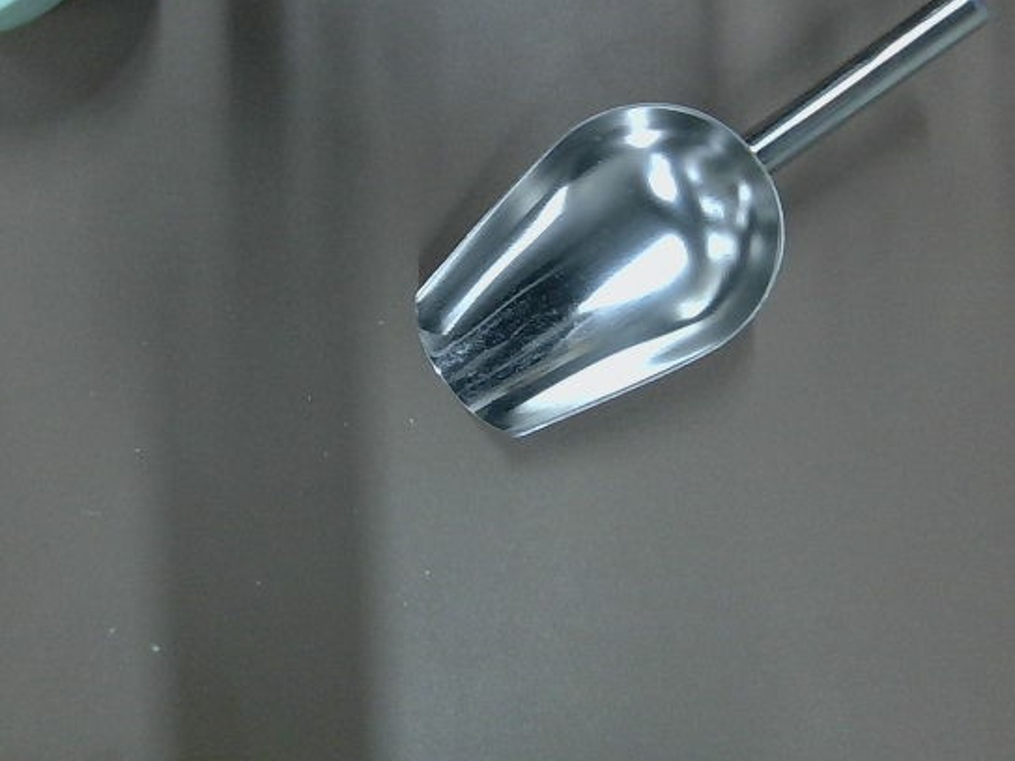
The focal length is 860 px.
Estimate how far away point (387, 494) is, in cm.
35.7
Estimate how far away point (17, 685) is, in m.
0.359
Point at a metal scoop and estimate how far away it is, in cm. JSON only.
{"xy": [610, 266], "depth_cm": 33.7}
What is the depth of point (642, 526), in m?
0.356
